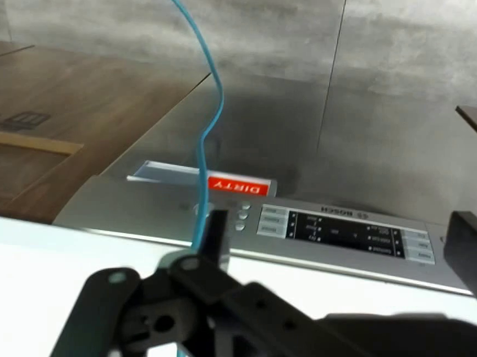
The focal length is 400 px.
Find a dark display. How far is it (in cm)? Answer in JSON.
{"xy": [377, 239], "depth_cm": 39.8}
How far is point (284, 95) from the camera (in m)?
0.903
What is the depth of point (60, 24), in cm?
113.3
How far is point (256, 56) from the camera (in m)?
1.136
